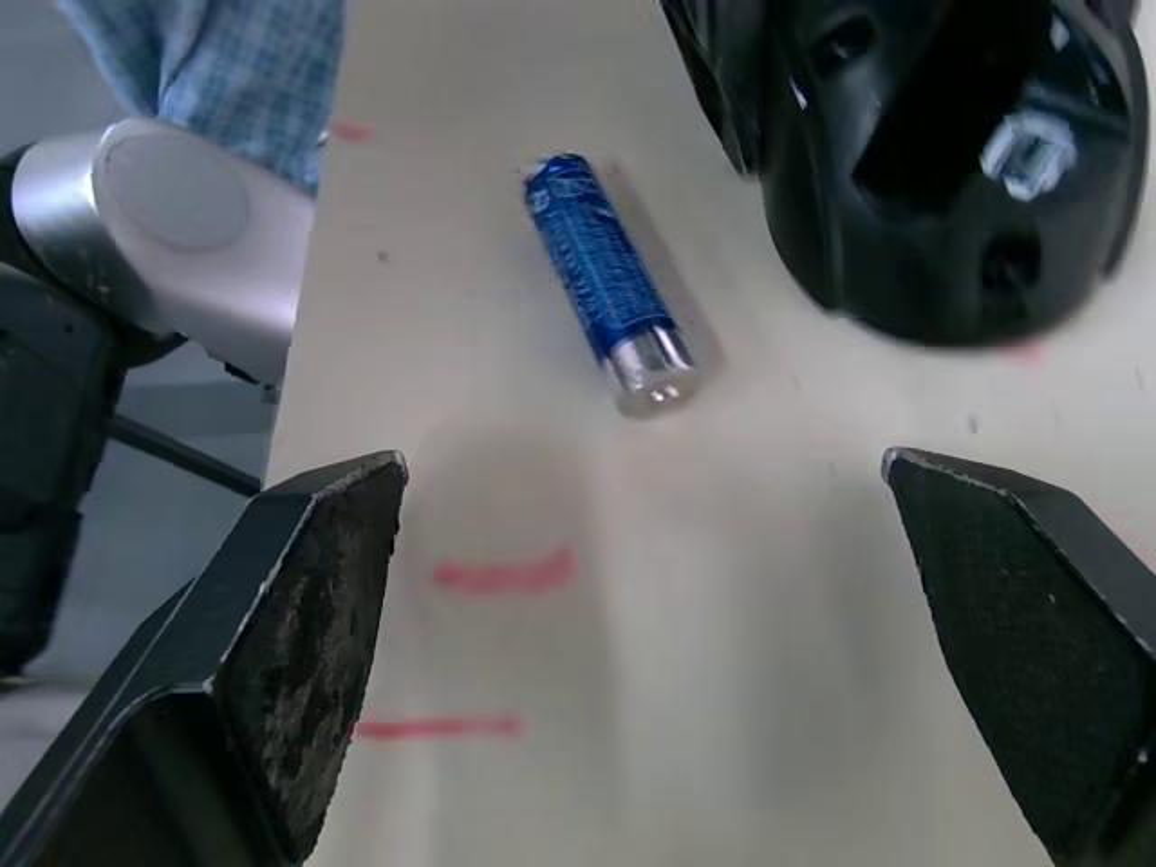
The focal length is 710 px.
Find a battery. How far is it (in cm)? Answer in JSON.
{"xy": [627, 324], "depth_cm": 10.8}
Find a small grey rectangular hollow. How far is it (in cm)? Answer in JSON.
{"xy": [250, 750], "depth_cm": 5.8}
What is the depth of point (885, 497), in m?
0.104
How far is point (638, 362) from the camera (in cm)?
10.7
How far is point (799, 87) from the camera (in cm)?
11.0
